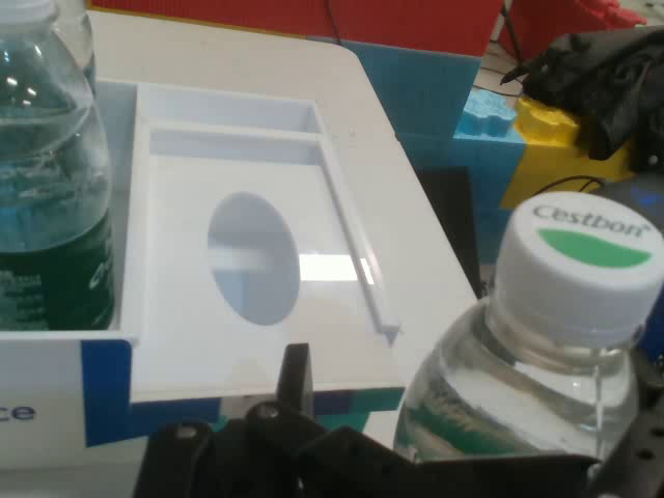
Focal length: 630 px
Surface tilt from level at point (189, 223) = 2 deg
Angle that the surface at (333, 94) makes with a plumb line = 90 deg
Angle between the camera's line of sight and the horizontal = 38 deg
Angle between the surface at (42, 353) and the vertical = 1 deg
